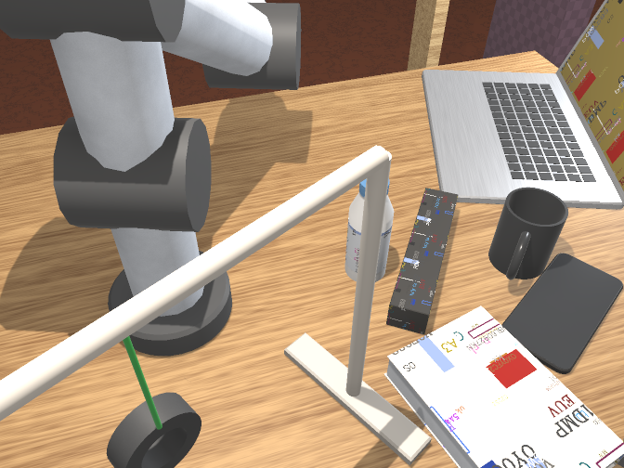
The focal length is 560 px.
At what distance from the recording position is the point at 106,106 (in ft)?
1.30

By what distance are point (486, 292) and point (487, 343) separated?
101mm

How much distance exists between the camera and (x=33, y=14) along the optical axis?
0.34m

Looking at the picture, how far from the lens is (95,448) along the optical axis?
49.6 centimetres

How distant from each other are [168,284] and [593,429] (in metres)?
0.41

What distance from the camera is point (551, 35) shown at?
85.39 inches

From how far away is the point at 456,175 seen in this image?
2.518ft

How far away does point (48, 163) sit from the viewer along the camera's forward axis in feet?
2.62

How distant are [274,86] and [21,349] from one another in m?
0.40

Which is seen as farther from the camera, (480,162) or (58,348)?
(480,162)

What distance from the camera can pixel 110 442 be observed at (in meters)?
0.32

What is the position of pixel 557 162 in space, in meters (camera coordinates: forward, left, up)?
(0.787, -0.343, 0.099)

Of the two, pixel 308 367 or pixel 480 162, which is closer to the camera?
pixel 308 367

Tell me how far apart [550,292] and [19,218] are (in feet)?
2.14

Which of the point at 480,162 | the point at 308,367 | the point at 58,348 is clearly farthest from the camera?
the point at 480,162

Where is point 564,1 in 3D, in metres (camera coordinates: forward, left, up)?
(2.068, -0.925, 0.854)

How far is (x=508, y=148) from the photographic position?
0.81 m

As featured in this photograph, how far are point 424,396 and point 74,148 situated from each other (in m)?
0.36

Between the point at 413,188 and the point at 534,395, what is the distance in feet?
1.10

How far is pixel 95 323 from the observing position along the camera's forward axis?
0.24 metres

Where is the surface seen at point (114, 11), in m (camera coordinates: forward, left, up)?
(0.340, 0.121, 0.136)

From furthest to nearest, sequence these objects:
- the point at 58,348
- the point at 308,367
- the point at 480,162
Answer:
the point at 480,162 → the point at 308,367 → the point at 58,348
